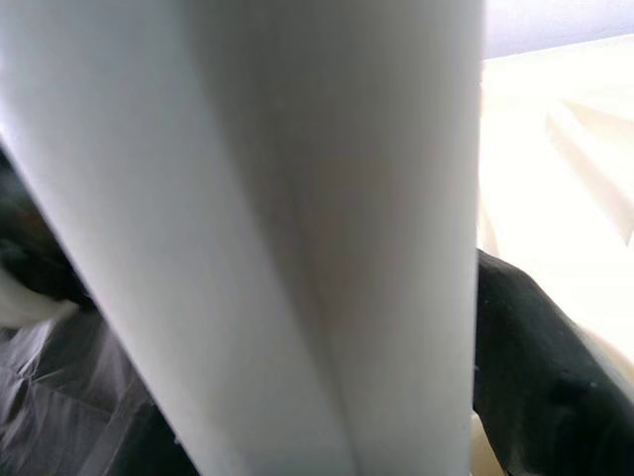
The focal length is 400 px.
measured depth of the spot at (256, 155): 2 in
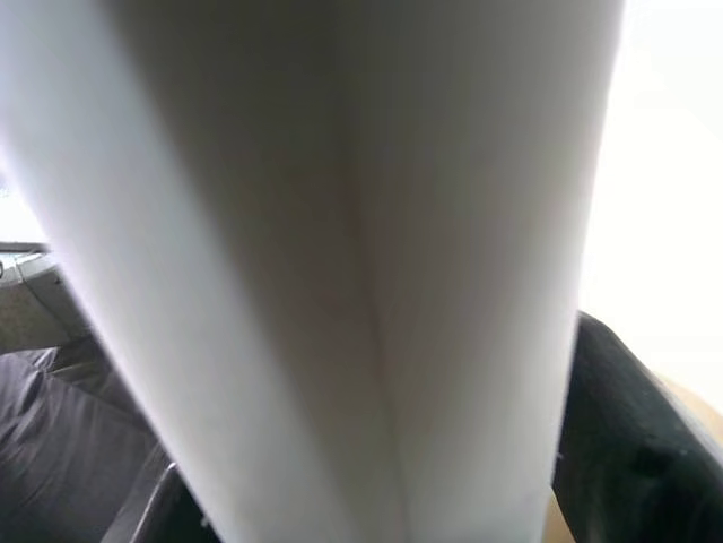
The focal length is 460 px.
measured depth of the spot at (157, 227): 2 in
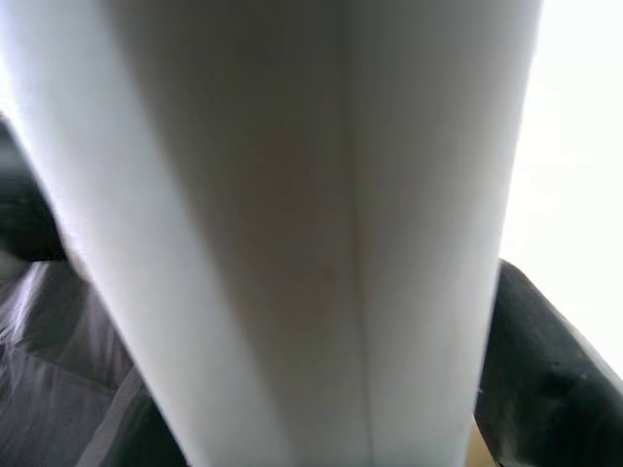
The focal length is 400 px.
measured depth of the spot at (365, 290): 2 in
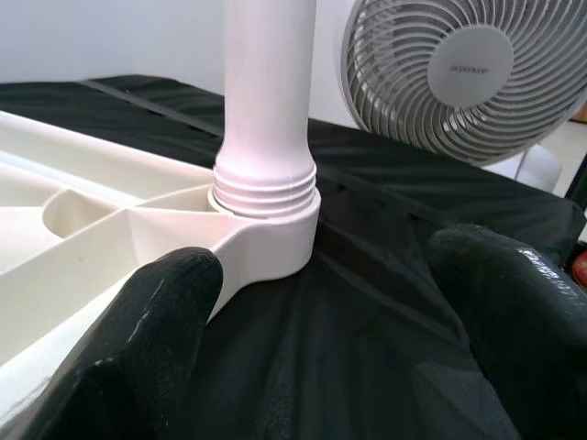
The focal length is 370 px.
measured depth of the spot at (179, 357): 3 in
